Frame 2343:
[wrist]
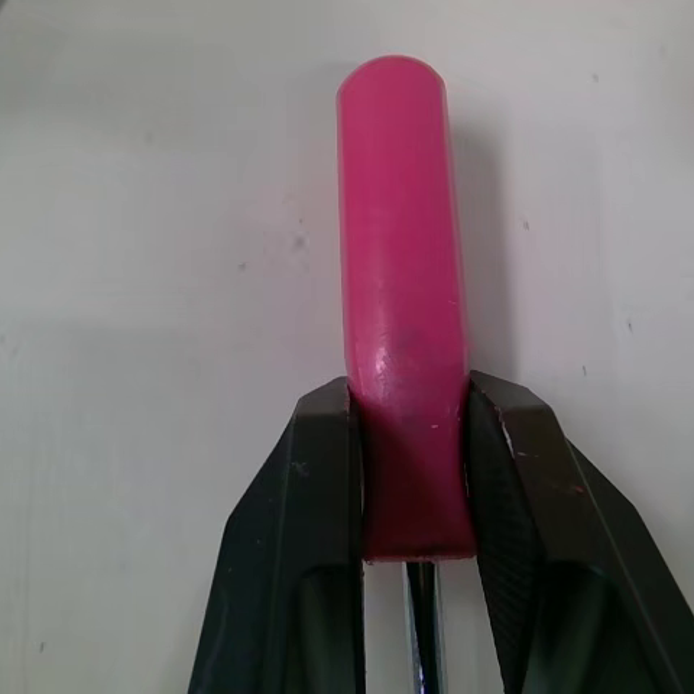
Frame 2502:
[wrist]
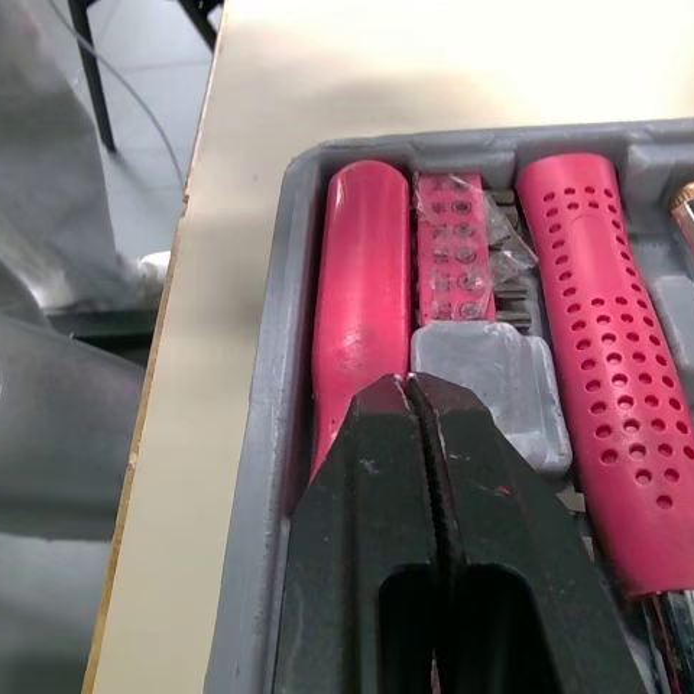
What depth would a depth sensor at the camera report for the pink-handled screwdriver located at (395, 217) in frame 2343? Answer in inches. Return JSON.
{"answer_in": 3.7}
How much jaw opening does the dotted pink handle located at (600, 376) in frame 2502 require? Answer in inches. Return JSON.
{"answer_in": 0.9}
